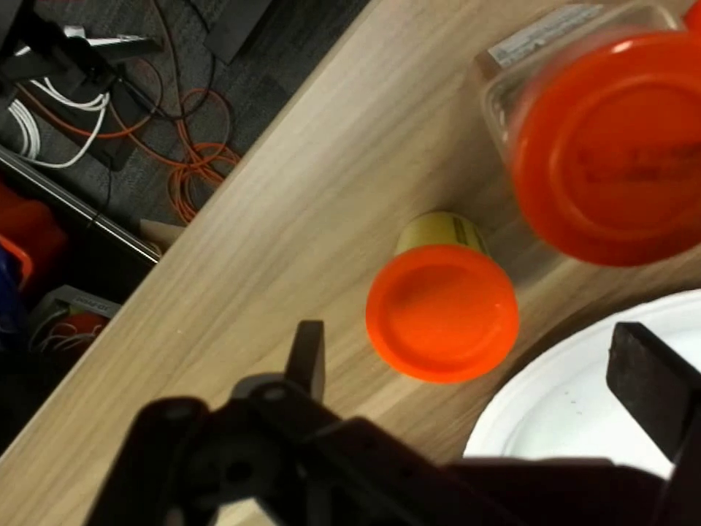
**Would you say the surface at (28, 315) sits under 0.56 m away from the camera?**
Nope.

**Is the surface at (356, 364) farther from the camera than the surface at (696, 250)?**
Yep.

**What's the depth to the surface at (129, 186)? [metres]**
1.424

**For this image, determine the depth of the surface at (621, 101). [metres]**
0.091

